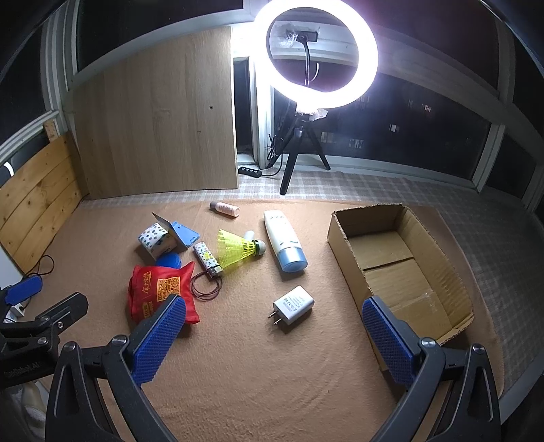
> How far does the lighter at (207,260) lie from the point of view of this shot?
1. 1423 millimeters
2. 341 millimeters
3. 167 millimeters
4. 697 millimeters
2. 341 millimeters
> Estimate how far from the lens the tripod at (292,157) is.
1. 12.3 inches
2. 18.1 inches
2. 18.1 inches
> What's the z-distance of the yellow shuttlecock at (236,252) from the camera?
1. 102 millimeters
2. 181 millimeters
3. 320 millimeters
3. 320 millimeters
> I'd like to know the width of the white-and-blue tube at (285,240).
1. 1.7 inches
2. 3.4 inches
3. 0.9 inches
1. 1.7 inches
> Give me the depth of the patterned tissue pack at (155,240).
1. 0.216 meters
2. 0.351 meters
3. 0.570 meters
2. 0.351 meters
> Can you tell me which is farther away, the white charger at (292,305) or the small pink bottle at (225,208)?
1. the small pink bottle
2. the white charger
1. the small pink bottle
